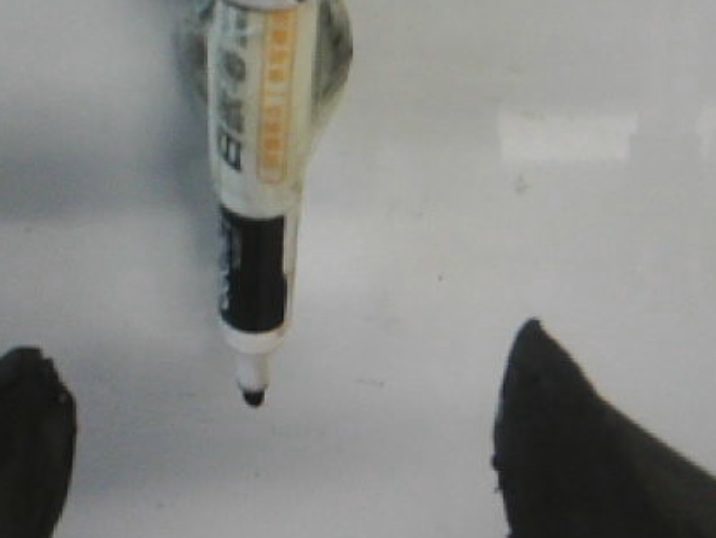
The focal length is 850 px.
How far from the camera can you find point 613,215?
0.188 meters

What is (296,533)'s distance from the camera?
27.7cm

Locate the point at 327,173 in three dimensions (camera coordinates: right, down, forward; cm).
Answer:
(-0.6, -2.0, 17.4)

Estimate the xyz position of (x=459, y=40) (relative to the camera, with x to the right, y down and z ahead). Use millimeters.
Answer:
(18, -42, 154)

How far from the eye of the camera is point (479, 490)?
26.4 centimetres

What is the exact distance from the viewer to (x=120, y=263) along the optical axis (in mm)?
187

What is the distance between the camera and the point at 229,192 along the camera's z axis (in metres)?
0.138

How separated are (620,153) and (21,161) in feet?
0.396

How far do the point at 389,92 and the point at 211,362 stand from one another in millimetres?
89

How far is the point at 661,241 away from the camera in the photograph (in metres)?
0.195

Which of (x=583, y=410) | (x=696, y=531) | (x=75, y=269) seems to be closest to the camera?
(x=696, y=531)

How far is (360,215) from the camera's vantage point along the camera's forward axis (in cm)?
18.3

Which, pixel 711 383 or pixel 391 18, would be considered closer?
pixel 391 18

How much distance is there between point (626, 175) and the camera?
0.591 ft

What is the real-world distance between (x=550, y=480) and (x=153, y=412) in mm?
147

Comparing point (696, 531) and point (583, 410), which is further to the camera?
point (583, 410)

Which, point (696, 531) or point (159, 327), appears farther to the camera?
point (159, 327)

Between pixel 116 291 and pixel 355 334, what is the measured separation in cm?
5.9

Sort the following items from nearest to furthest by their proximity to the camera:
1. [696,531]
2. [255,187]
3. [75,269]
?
[696,531] < [255,187] < [75,269]

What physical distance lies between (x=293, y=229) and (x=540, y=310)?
82 millimetres

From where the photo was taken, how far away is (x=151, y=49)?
0.150 m

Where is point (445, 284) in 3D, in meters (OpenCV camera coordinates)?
(0.020, 0.004, 0.200)

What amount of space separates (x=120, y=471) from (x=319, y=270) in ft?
0.327
